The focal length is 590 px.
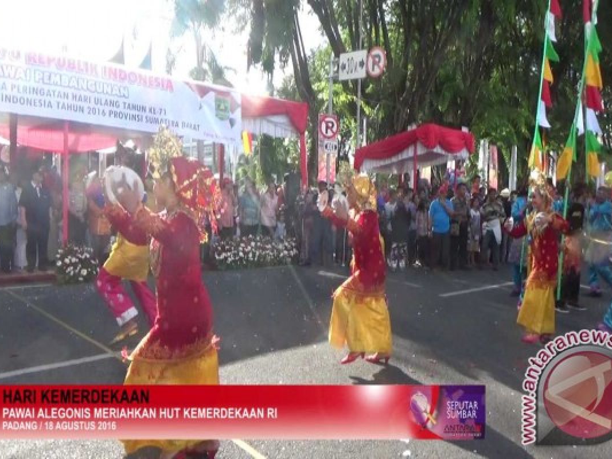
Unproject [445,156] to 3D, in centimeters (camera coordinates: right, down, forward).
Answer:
(366, -191, 1534)

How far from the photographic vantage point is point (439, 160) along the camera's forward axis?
1571cm

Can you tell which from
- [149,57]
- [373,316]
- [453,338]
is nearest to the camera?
[373,316]

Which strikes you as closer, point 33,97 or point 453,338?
point 453,338

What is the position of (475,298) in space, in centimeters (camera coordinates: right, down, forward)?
(253, 104, 879)

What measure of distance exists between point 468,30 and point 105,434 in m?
16.3

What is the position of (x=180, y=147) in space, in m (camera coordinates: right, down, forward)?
(-0.70, -0.46, 3.29)

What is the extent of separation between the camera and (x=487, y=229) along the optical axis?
12.7 metres

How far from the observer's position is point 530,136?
2258 centimetres

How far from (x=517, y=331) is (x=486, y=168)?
1687cm

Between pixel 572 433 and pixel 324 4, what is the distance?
1385cm

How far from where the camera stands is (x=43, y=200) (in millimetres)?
9186

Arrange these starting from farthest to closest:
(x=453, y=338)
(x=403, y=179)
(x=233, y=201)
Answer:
1. (x=403, y=179)
2. (x=233, y=201)
3. (x=453, y=338)

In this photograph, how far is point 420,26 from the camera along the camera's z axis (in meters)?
16.2

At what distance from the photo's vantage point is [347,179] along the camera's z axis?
530 centimetres

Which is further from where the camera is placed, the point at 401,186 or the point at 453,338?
the point at 401,186

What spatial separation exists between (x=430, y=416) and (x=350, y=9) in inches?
594

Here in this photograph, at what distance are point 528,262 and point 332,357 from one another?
2676 mm

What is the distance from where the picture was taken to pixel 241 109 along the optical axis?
34.6 feet

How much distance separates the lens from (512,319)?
7.35 m

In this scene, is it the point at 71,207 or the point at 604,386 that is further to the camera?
the point at 71,207

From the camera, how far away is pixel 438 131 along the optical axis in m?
13.3

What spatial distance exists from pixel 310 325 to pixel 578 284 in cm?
405
